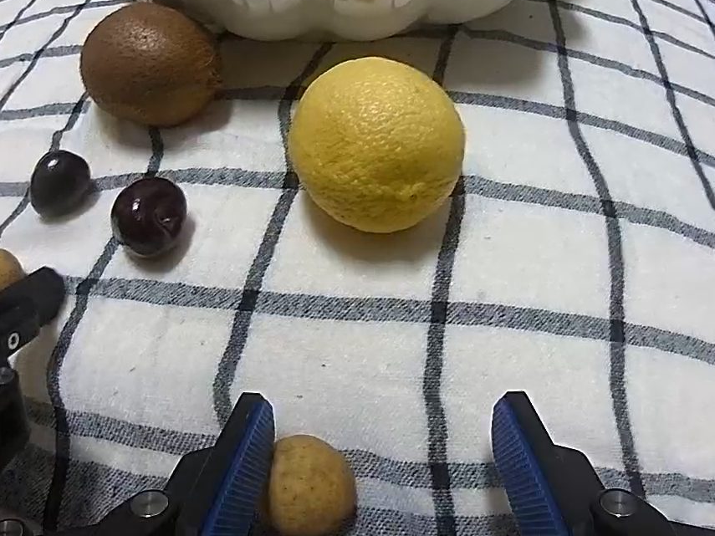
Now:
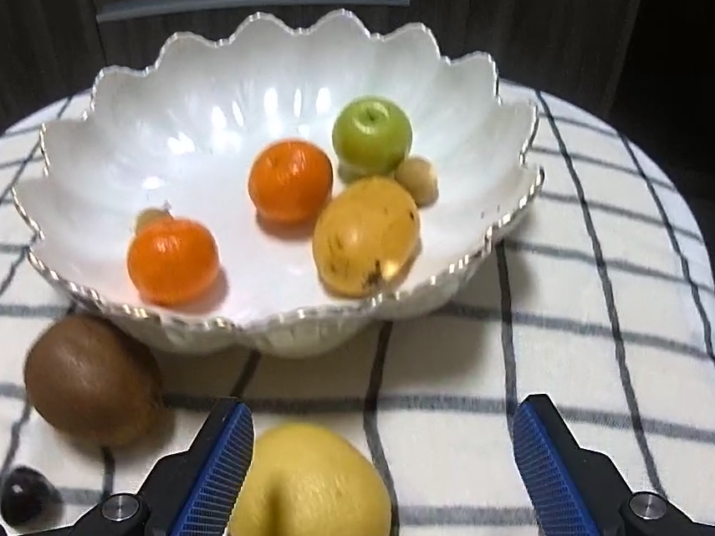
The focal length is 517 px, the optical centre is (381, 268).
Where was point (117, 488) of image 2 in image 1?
[162, 169]
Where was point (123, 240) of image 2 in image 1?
out of view
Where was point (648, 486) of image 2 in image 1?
[708, 206]
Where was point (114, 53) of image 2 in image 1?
out of view
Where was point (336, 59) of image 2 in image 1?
out of view
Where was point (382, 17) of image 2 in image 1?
out of view
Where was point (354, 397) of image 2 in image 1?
hidden
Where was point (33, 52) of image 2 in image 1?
out of view
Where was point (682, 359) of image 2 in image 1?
out of view
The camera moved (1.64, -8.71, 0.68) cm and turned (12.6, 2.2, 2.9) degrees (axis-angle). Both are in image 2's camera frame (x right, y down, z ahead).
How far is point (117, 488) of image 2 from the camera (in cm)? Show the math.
In image 1: (162, 169)
Lens distortion: too large to triangulate
Depth by eye ≈ 18.6 cm
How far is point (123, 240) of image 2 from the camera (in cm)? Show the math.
In image 1: out of view, so can't triangulate
Depth by eye ≈ 27.2 cm
